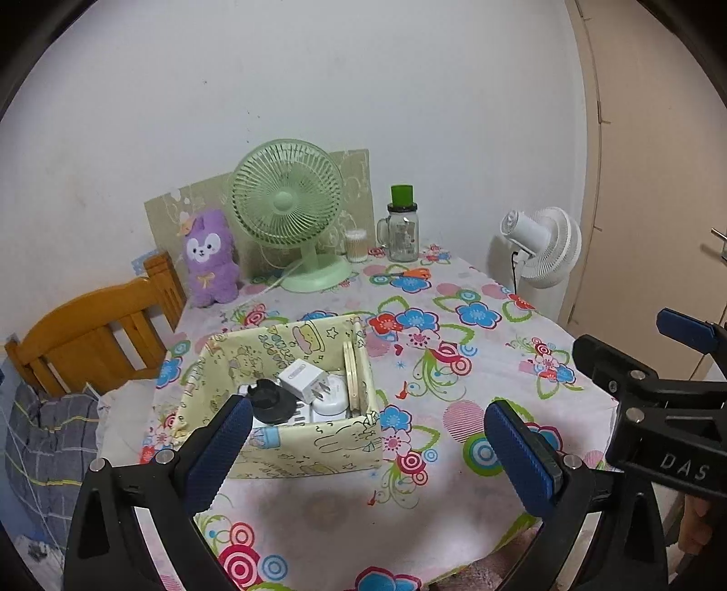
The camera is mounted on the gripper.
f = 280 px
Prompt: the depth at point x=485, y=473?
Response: About 24.2 cm.

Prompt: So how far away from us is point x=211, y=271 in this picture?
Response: About 55.7 cm.

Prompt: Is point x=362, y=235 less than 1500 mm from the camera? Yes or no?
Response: Yes.

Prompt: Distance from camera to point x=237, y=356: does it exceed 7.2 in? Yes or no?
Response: Yes.

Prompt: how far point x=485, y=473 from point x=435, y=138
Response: About 80.4 cm.

